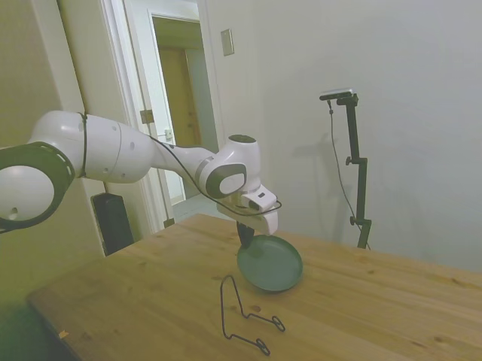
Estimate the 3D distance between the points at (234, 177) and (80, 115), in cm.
33.1
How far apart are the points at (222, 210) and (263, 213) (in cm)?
16.8
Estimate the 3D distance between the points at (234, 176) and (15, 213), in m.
0.412
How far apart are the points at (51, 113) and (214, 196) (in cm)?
35.1
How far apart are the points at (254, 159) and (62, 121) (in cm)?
40.5
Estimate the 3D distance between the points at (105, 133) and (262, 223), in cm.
44.9
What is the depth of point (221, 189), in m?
0.668
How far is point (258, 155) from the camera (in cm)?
72.5
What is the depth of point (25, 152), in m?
0.372
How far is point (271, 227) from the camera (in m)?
0.762
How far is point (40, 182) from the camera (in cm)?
36.8
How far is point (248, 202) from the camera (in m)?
0.752
